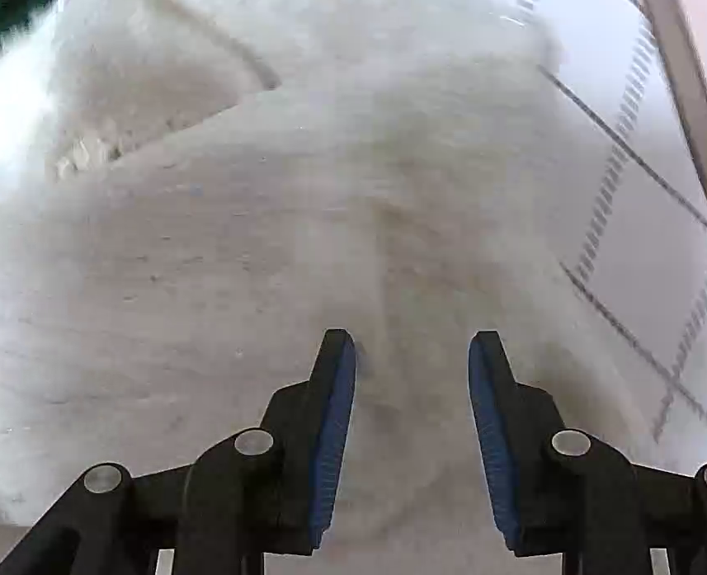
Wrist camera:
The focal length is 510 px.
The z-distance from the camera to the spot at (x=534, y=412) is 9.2 centimetres.
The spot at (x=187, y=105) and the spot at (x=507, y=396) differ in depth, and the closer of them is the spot at (x=507, y=396).
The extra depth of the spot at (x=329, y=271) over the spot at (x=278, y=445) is 6.6 centimetres.
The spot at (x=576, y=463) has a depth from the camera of 7.5 centimetres.
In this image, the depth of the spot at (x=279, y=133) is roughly 15.9 centimetres.
